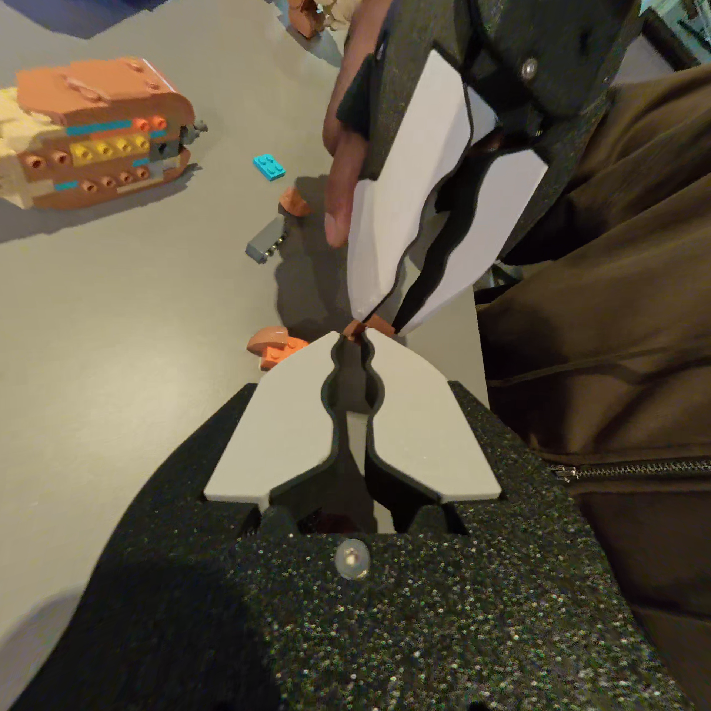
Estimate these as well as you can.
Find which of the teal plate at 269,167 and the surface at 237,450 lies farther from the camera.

The teal plate at 269,167.

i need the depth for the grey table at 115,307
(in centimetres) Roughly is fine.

About 13 centimetres.

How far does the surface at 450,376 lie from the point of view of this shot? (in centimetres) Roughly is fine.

About 23 centimetres.

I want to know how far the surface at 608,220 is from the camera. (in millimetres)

About 260 millimetres.

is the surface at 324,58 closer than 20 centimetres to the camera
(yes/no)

No.

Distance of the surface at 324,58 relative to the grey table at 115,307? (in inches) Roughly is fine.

About 14 inches.

